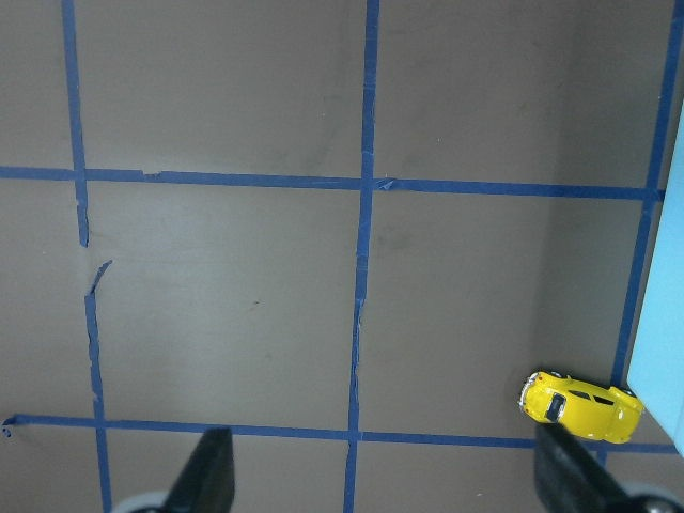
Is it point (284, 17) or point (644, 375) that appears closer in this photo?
point (284, 17)

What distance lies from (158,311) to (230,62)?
22.7 centimetres

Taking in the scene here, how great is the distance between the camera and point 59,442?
49.0cm

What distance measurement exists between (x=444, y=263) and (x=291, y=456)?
24.0 cm

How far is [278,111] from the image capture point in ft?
1.344

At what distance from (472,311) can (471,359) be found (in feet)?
0.153

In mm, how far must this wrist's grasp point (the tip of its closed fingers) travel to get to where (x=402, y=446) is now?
343

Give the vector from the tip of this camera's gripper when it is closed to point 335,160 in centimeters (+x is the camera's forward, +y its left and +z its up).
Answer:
(25.7, 1.9, 13.8)

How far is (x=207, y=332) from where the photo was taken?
0.457m

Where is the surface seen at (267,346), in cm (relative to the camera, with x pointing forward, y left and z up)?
(45.8, 7.0, -8.3)

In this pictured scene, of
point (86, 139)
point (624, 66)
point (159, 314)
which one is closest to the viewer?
point (624, 66)

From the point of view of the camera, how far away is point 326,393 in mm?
467

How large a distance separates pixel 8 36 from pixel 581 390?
56.8 cm

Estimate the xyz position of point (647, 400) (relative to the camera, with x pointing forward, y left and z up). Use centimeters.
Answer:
(41.7, -25.5, -12.1)

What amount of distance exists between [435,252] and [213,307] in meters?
0.205

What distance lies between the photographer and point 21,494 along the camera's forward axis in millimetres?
506

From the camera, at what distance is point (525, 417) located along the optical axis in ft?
1.533

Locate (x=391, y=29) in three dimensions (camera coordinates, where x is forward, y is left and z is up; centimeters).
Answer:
(39.2, -3.7, 17.9)

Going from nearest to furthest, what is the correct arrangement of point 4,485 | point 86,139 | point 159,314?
point 86,139, point 159,314, point 4,485

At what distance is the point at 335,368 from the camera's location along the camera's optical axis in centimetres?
46.1

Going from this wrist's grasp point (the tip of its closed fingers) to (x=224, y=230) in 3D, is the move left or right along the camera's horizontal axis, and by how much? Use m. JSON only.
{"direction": "left", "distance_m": 0.116}

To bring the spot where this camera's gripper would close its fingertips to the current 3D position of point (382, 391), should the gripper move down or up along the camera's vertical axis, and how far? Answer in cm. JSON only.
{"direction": "down", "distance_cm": 6.9}

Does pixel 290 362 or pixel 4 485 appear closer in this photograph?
pixel 290 362

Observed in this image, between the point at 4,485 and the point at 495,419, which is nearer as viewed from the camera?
the point at 495,419

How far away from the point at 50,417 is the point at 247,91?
1.202ft

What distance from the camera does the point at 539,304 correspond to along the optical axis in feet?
1.446

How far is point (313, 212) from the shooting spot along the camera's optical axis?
1.403ft
